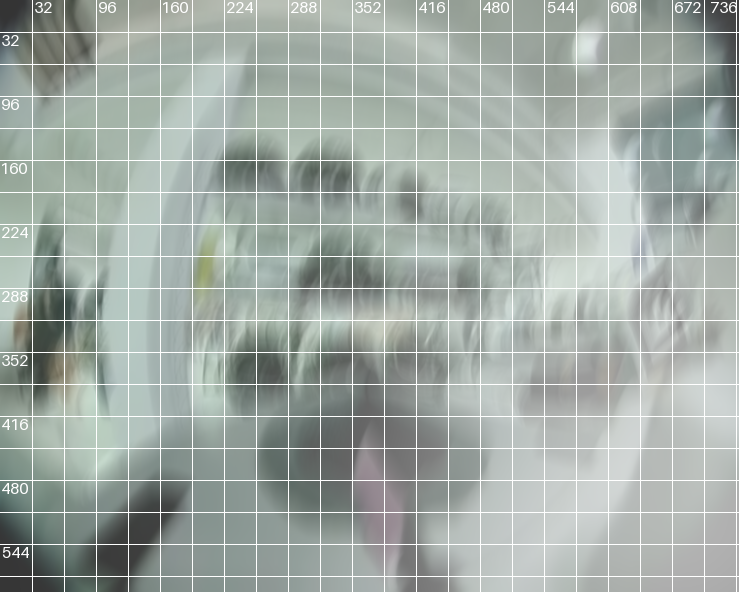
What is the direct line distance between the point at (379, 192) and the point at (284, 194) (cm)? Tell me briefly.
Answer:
Around 41.7 centimetres.
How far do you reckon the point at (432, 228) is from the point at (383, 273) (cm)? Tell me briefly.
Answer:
About 39.0 centimetres, straight-line.
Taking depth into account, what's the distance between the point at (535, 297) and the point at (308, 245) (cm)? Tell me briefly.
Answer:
156.8 centimetres
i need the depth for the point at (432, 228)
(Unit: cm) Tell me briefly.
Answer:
That's 96.9 centimetres.
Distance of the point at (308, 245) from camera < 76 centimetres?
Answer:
nope
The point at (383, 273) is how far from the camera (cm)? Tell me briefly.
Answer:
I'd say 87.1 centimetres.
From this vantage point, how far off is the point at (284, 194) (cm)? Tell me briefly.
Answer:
59.5 centimetres from the camera.
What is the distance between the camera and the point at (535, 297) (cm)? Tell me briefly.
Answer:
It's 108.3 centimetres away.
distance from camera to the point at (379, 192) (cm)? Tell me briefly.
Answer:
Maybe 79.3 centimetres.
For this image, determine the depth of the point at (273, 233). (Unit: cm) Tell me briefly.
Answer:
It's about 105.7 centimetres away.
